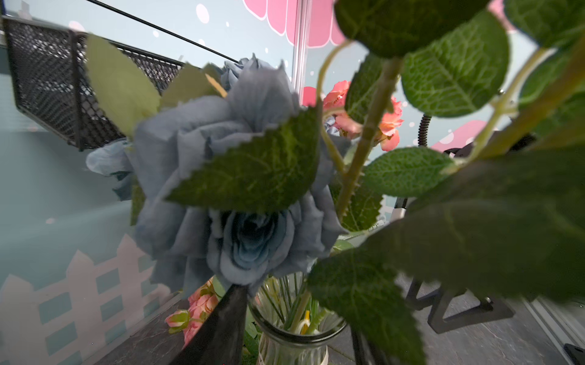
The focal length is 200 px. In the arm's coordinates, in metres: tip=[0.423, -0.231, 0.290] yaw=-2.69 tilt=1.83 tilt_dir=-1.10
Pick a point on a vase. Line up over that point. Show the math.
Vase: at (291, 346)
Where the gripper would land: (295, 292)
Offset right in the image ~ 0.000 m
Offset up in the image ~ 0.048 m, ignoring height (the point only appears below the landing spot because of the viewpoint)
Image right, in the arm's axes = (cos(yaw), sin(yaw)) = (cos(-2.69), sin(-2.69)) = (-0.900, -0.436)
Image up, in the arm's axes = (-sin(yaw), cos(yaw)) = (0.436, -0.900)
Move = offset right * image right + offset up * image up = 0.000 * (-0.900, -0.436) + 0.048 * (0.436, -0.900) = (0.021, -0.043) m
New position = tip + move = (0.423, -0.231) + (0.021, -0.043) = (0.444, -0.274) m
Length of the move = sqrt(0.021**2 + (-0.043)**2) = 0.048 m
Lined up before the move (within 0.02 m)? 0.048 >= 0.02, so no
